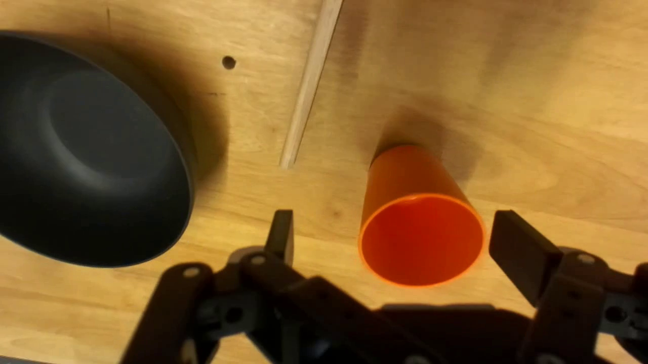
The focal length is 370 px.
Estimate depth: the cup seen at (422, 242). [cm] It's about 24.5 cm away.
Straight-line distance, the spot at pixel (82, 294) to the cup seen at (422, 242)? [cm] My estimate is 37.5 cm.
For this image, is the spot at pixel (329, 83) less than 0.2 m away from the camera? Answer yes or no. no
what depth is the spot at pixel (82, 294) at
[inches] The depth is 15.9 in.
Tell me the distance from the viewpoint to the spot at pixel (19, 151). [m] I'd say 0.284 m.
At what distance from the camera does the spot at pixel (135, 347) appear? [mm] The depth is 81 mm.
